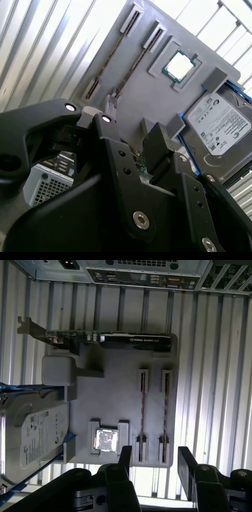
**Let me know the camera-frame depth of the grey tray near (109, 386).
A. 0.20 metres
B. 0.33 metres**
B

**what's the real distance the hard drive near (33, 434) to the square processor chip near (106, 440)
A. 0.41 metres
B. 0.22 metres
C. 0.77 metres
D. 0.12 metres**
D

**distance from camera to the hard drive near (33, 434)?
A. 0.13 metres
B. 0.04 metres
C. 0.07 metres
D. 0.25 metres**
D

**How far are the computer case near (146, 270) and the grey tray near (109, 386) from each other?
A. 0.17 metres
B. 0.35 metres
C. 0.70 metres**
A

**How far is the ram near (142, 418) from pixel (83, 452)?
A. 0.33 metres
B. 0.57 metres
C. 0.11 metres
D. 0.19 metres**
C

